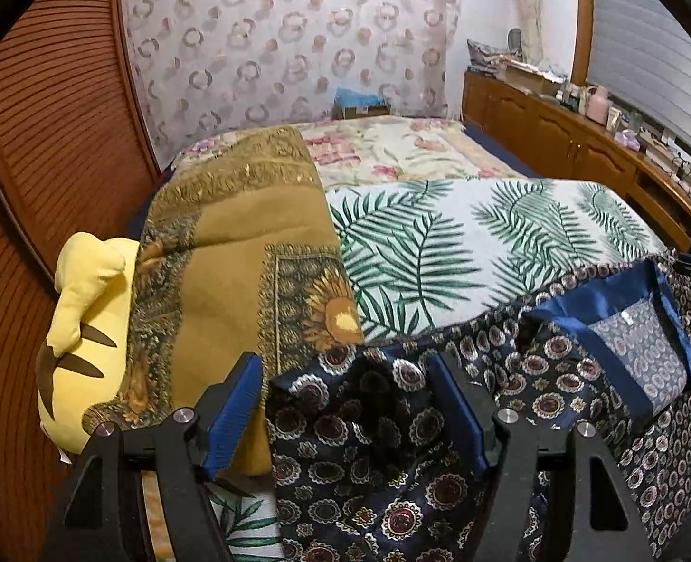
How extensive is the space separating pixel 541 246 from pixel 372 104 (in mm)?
1794

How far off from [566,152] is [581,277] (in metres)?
1.55

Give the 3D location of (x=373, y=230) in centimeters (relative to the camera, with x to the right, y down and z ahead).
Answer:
(2.5, -4.5, 25.8)

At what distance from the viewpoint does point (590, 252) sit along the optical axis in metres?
0.24

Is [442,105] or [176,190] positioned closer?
[176,190]

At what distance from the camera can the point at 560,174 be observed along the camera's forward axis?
123.6 centimetres

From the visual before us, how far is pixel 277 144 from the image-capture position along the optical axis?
9.92 inches

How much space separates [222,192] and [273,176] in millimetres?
43

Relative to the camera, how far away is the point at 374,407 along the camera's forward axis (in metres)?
0.11

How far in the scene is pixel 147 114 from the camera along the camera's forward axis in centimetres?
141.2

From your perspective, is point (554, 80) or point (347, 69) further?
point (347, 69)

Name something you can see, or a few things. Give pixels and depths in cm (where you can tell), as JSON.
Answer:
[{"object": "blue satin collar", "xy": [616, 371]}, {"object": "palm-leaf bed cover", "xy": [448, 250], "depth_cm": 23.9}, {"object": "yellow plush toy", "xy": [87, 326]}, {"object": "slatted wooden doors", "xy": [54, 122]}, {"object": "dark navy garment", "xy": [557, 374]}, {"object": "folded ochre blanket", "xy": [230, 260], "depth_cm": 17.6}]

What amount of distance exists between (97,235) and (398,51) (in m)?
2.02

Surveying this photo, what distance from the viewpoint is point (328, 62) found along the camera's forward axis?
1.53 metres

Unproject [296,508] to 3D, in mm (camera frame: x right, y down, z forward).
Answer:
(-22, 102, 101)

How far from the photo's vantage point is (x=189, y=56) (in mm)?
1243

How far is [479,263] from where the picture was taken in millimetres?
229

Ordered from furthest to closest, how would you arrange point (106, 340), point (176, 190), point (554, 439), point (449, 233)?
point (106, 340), point (449, 233), point (176, 190), point (554, 439)
